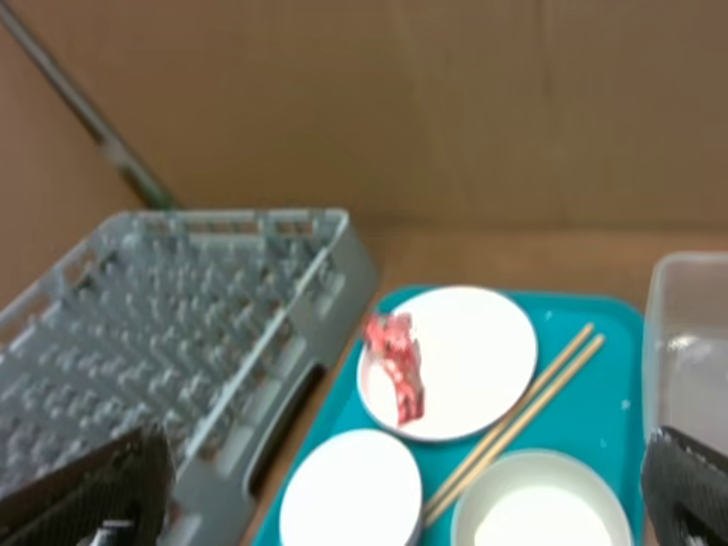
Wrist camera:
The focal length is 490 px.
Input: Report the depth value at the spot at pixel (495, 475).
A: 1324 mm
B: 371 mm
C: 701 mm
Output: B: 371 mm
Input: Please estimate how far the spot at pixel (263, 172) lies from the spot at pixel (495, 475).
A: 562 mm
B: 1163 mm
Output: A: 562 mm
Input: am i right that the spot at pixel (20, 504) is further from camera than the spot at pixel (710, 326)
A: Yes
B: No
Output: B: No
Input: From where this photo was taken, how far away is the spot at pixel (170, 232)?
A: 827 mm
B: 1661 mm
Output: A: 827 mm
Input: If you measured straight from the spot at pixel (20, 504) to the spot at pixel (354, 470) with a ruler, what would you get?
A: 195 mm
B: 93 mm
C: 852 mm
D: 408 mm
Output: D: 408 mm
